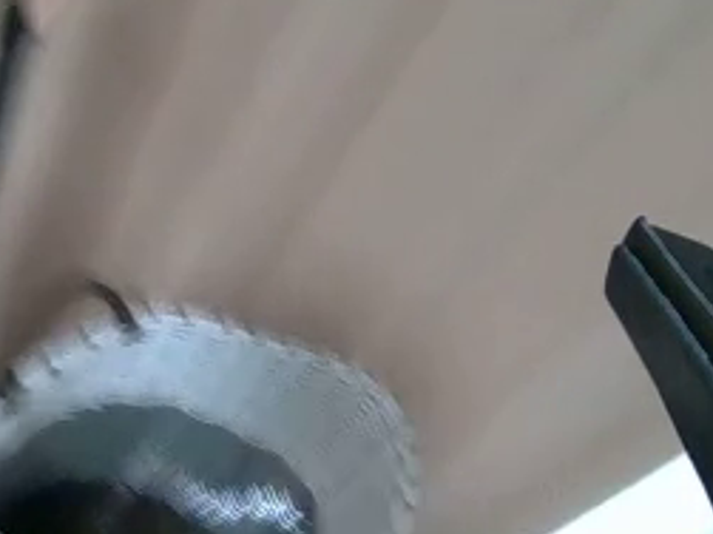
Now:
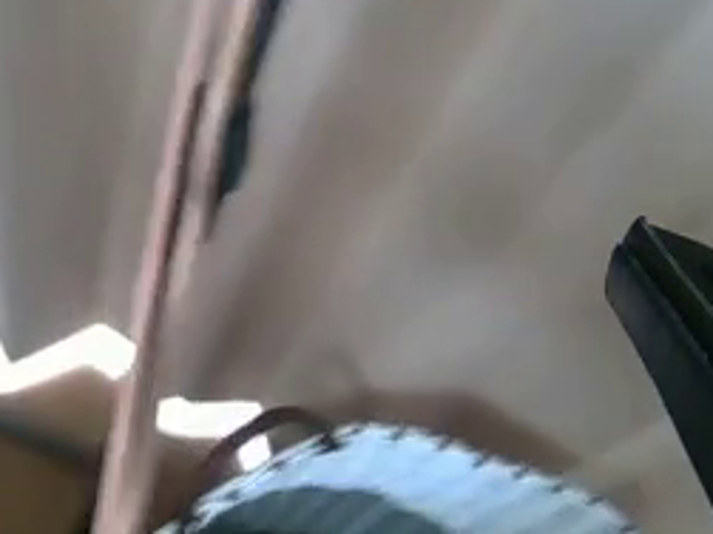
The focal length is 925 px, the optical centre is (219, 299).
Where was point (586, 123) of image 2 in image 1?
out of view
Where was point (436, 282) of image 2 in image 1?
[211, 169]
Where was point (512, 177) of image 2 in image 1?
[265, 47]
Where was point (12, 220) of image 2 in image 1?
out of view
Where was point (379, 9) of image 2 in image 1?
out of view
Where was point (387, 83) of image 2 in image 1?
out of view
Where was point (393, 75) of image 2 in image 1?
out of view
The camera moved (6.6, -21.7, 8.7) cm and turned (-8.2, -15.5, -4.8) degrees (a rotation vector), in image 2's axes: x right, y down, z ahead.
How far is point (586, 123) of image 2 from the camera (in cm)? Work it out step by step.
Match in image 1: out of view, so can't triangulate
Depth ≈ 52.2 cm
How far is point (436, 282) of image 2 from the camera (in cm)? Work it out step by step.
Match in image 1: (211, 169)
Lens distortion: small
With the camera's turn undone = (211, 169) rotated by (8.2, 15.5, 4.8) degrees = (489, 33)
Shift in y = 33 - 282 = -249 px
Pixels from centre = 33 - 299 = -266 px
Depth = (focal length × move down - pixels from centre × move ahead) / shift = (925 × (-21.7) - (-266) × 8.7) / (-249) = (-20072.5 - (-2314.2)) / (-249) = -17758.3 / (-249) = 71.3 cm
